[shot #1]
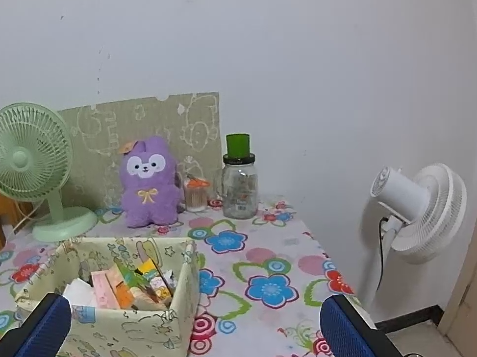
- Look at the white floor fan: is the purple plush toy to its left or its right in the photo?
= left
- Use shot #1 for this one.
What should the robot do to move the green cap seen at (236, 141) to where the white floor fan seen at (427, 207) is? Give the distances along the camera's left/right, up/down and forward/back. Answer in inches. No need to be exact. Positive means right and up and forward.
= [+20, -5, -1]
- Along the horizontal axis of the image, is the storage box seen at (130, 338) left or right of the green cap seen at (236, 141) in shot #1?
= left
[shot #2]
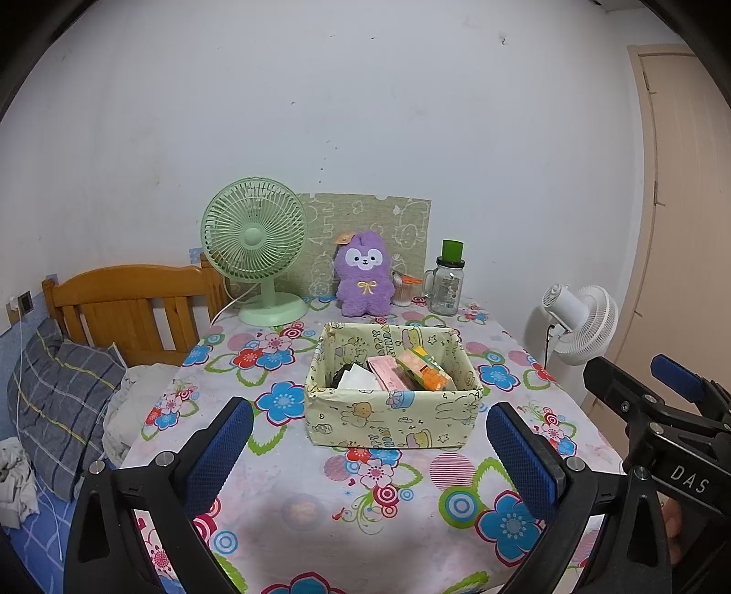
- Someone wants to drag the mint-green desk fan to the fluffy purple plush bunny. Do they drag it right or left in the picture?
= right
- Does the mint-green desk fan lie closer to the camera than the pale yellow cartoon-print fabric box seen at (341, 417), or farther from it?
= farther
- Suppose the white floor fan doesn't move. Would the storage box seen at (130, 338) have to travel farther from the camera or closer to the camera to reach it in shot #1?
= farther
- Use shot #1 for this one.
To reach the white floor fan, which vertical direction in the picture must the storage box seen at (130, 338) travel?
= up
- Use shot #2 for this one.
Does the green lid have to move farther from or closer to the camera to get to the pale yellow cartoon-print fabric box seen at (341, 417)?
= closer
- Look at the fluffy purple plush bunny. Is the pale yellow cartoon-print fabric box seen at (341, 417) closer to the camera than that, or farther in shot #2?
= closer
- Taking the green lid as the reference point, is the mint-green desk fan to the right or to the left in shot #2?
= left
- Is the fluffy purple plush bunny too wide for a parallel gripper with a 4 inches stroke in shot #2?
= Yes
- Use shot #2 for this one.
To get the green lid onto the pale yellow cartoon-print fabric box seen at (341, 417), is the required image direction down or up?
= down
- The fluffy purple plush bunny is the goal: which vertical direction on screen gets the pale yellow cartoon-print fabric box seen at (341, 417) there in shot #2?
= up
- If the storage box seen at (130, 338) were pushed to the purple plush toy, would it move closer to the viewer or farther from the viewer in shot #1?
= farther
